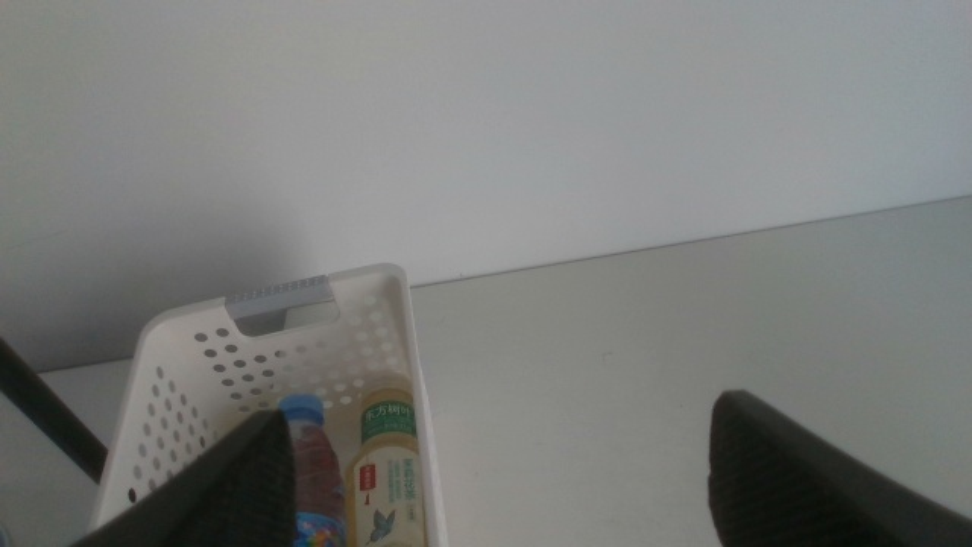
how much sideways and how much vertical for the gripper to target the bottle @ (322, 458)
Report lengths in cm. left: 11.9 cm / down: 22.5 cm
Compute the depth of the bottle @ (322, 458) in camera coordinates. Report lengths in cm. about 48.9 cm
